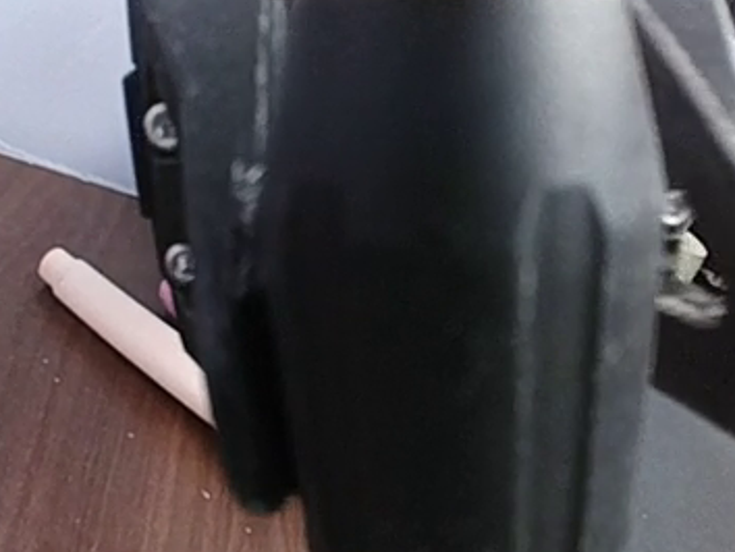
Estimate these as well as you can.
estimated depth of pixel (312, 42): 4.8 centimetres
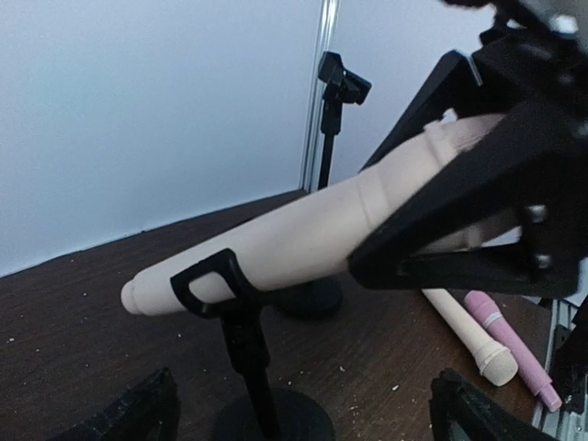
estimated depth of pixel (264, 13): 59.1 centimetres
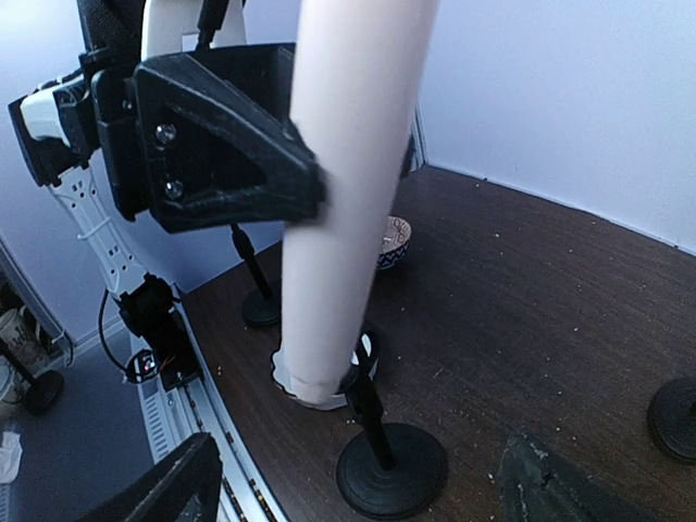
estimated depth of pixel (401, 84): 8.0 centimetres
